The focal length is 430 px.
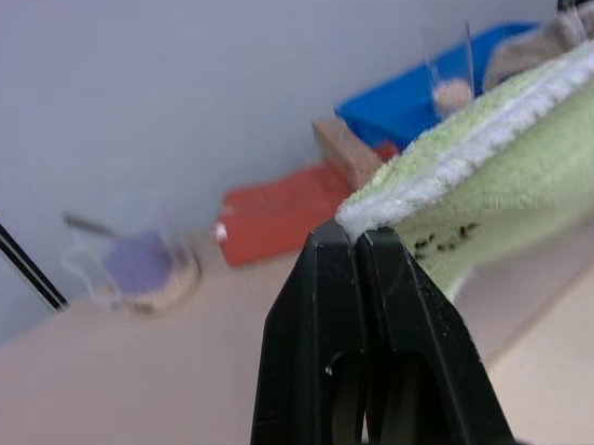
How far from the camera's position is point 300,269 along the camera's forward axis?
0.245 ft

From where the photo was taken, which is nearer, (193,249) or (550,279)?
(550,279)

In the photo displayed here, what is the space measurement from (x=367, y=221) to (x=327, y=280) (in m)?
0.022

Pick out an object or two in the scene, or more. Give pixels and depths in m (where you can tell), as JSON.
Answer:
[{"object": "clear dish", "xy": [140, 269]}, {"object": "small brown block", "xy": [346, 150], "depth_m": 0.469}, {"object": "red spongy block", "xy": [280, 213]}]

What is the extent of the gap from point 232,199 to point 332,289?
0.449 m

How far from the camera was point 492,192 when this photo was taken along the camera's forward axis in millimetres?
112

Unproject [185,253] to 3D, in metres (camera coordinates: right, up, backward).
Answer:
(-0.129, -0.036, -0.501)

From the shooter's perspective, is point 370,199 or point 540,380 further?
point 540,380

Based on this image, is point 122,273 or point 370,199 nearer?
point 370,199

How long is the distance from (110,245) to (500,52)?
0.563 meters

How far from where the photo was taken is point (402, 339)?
60mm

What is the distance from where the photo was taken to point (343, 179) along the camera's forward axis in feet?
1.594

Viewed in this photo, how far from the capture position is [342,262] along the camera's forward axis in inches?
2.87

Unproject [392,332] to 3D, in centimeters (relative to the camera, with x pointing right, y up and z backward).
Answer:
(1.4, -1.6, -6.1)

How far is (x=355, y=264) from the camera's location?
7.3cm

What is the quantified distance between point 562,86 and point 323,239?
0.218 ft

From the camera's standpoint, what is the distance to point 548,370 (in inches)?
10.84

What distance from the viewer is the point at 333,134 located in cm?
50.9
